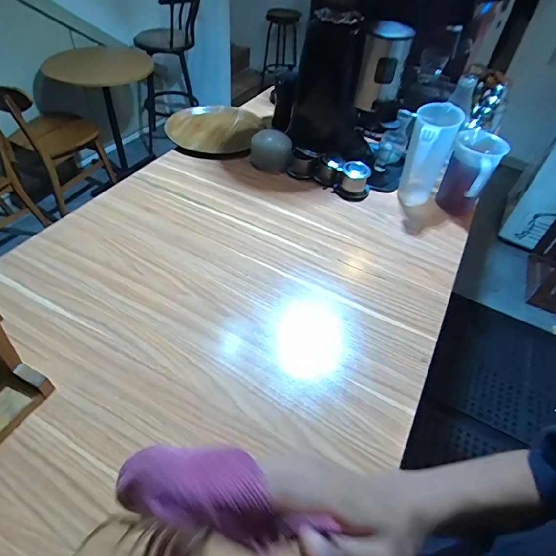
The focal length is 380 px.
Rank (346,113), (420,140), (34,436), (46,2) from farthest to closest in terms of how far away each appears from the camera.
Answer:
(46,2), (346,113), (420,140), (34,436)

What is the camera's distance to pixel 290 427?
56.6 cm

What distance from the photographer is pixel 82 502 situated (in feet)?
1.58

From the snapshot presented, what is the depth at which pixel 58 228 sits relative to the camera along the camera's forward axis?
0.83m

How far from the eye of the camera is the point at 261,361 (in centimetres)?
64.1

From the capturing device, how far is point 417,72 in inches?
45.44

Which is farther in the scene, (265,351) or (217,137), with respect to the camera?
(217,137)

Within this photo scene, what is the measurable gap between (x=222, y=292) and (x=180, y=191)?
0.35m

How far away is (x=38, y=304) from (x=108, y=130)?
2.12 meters

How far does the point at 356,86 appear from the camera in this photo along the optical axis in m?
0.95

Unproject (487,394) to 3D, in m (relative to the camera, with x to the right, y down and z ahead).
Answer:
(0.988, 0.546, 1.810)

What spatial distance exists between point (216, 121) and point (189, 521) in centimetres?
120.9

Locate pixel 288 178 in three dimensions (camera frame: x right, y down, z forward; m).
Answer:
(0.028, -0.268, 1.037)

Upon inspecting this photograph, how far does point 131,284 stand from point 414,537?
0.63 metres

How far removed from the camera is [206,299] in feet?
2.37

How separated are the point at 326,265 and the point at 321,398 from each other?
304mm

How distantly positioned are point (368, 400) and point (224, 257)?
0.40m

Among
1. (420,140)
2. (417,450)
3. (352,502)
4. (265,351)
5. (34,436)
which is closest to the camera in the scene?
(352,502)

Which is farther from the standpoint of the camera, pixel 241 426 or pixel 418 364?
pixel 418 364

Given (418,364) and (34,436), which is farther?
(418,364)

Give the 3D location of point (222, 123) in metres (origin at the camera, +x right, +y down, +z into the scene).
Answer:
(-0.177, -0.488, 1.213)

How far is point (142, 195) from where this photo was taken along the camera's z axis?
921 mm

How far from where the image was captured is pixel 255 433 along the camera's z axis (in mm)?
559
